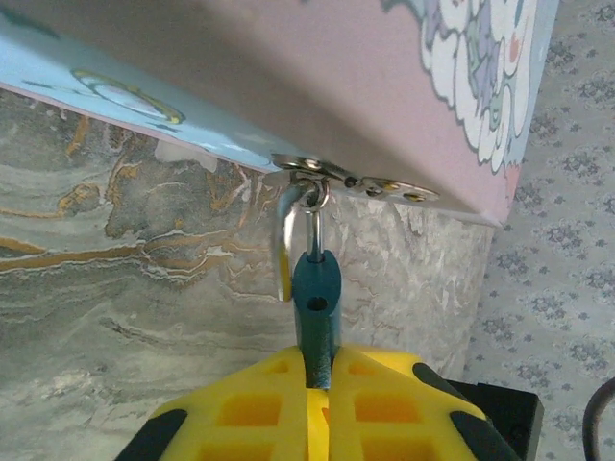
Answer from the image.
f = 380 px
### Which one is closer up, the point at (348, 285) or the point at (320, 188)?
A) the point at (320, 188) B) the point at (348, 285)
A

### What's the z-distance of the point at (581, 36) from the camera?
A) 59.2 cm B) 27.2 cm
A

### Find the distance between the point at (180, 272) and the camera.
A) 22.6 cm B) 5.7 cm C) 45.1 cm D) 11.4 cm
D

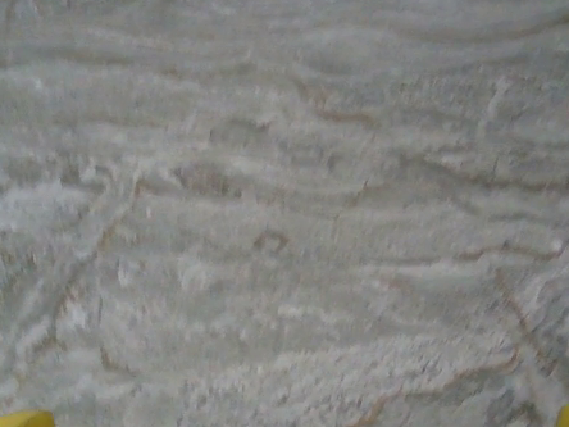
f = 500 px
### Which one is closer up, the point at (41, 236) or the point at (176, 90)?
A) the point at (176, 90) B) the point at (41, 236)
B

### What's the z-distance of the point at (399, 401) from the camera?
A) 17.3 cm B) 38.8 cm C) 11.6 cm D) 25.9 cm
A

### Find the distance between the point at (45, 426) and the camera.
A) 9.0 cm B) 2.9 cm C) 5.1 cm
A

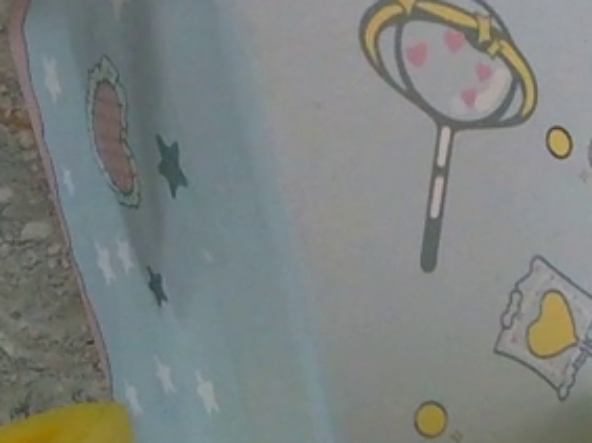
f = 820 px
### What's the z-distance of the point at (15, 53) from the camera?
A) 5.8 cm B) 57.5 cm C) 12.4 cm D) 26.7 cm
C

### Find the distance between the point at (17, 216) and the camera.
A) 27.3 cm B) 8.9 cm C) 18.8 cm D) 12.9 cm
D

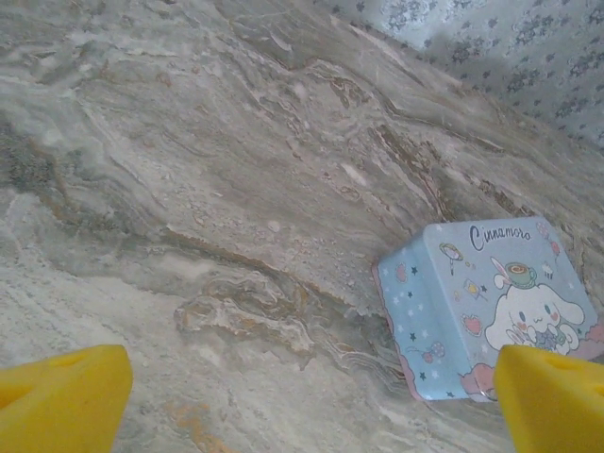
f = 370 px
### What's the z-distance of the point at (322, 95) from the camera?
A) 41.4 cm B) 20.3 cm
A

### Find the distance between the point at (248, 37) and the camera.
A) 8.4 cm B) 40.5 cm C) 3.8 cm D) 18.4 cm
B

